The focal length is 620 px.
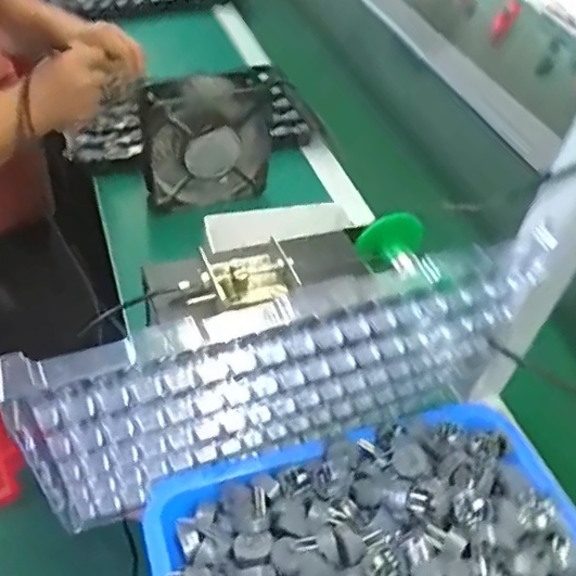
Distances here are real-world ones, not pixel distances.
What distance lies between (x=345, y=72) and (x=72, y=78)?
0.962 meters

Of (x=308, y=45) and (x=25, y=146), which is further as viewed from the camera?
(x=308, y=45)

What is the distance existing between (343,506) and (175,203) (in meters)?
0.455

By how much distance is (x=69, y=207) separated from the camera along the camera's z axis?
85.4 cm

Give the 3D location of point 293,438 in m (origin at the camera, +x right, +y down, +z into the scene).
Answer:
(0.005, 0.132, 0.537)

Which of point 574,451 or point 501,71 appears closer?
point 574,451

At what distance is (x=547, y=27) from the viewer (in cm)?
157.1

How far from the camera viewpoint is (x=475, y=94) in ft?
5.916

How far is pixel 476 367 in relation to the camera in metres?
0.558

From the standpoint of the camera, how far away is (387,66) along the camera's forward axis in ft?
5.967

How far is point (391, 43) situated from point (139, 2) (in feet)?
2.304

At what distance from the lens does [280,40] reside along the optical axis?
1453 mm

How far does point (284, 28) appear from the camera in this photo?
1433mm

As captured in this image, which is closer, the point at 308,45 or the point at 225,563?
the point at 225,563

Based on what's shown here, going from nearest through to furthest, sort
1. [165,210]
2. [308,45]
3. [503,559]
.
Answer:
[503,559] < [165,210] < [308,45]

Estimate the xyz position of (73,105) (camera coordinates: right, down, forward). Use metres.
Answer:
(-0.283, -0.239, 0.813)

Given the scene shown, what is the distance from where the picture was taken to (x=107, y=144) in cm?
85.4

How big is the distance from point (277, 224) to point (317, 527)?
0.368m

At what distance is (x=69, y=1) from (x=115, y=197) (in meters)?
0.671

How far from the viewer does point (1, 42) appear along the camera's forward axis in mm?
990

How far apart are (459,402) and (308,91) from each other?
44.49 inches

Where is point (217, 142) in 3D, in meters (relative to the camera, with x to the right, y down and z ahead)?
(-0.086, -0.176, 0.760)

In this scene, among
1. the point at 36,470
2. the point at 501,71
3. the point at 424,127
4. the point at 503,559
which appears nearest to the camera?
the point at 36,470
